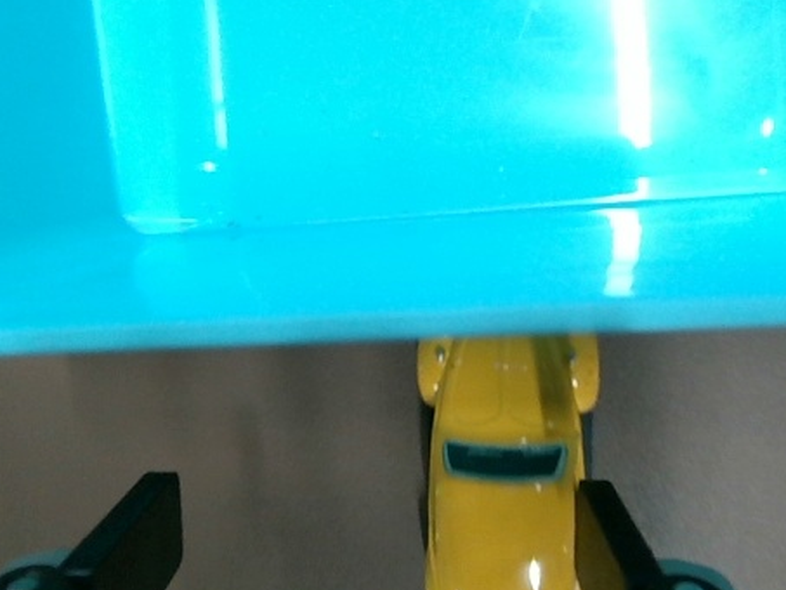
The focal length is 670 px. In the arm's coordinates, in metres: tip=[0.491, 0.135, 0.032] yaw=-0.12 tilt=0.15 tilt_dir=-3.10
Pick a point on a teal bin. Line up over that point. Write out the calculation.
Teal bin: pixel (214, 91)
Spot straight below the gripper: (408, 451)
Error right in the image ≈ -0.054 m
Error up in the image ≈ 0.109 m
Image right, in the arm's axes = (cos(yaw), sin(yaw)) = (cos(-0.12), sin(-0.12)) = (0.993, -0.120)
Image up, in the arm's axes = (-sin(yaw), cos(yaw)) = (0.120, 0.993)
Move = error right · image right + error up · image up = -0.054 · (0.993, -0.120) + 0.109 · (0.120, 0.993) = (-0.041, 0.115) m
Target = tip + move = (0.491, 0.135) + (-0.041, 0.115) = (0.450, 0.250) m
Length of the move = √((-0.041)² + 0.115²) = 0.122 m
Lined up to begin with (within 0.02 m)? 0.122 ≥ 0.02, so no
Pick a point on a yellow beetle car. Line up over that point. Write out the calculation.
Yellow beetle car: pixel (507, 401)
Spot straight below the gripper: (408, 451)
Error right in the image ≈ 0.031 m
Error up in the image ≈ 0.025 m
Image right, in the arm's axes = (cos(yaw), sin(yaw)) = (cos(-0.12), sin(-0.12)) = (0.993, -0.120)
Image up, in the arm's axes = (-sin(yaw), cos(yaw)) = (0.120, 0.993)
Move = error right · image right + error up · image up = 0.031 · (0.993, -0.120) + 0.025 · (0.120, 0.993) = (0.034, 0.021) m
Target = tip + move = (0.491, 0.135) + (0.034, 0.021) = (0.525, 0.156) m
Length of the move = √(0.034² + 0.021²) = 0.040 m
Lined up to begin with (within 0.02 m)? 0.040 ≥ 0.02, so no
